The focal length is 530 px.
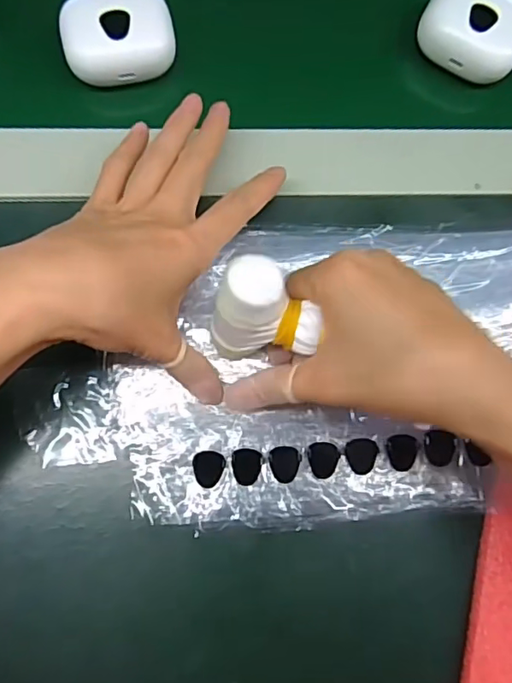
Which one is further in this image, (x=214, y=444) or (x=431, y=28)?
(x=431, y=28)

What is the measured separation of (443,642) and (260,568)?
0.096 m

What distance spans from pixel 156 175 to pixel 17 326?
10.4 cm

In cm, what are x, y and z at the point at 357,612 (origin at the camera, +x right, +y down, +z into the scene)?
(5.0, 13.4, 25.8)

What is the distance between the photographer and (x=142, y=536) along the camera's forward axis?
0.827 ft

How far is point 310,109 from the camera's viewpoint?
1047 millimetres

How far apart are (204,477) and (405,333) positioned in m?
0.122

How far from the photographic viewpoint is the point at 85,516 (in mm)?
253

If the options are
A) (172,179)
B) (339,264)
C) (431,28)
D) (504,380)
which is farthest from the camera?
(431,28)

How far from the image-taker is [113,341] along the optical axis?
208mm

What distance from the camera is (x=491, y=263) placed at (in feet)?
0.949

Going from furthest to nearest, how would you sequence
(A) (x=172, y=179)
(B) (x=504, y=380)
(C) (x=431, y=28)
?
1. (C) (x=431, y=28)
2. (A) (x=172, y=179)
3. (B) (x=504, y=380)

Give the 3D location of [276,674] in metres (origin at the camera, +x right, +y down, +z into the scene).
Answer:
(0.010, 0.159, 0.248)

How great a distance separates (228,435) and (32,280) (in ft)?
0.407

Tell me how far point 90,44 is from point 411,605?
332 millimetres

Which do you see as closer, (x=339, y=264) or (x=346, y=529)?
(x=339, y=264)

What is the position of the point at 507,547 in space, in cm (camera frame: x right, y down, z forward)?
(12.3, 10.1, 26.0)

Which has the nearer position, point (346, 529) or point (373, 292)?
point (373, 292)

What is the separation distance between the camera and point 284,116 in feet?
3.473

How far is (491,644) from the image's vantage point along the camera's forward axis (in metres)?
0.248

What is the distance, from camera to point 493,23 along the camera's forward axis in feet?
1.007

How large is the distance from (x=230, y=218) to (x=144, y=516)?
0.486ft

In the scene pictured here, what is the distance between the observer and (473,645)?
249mm
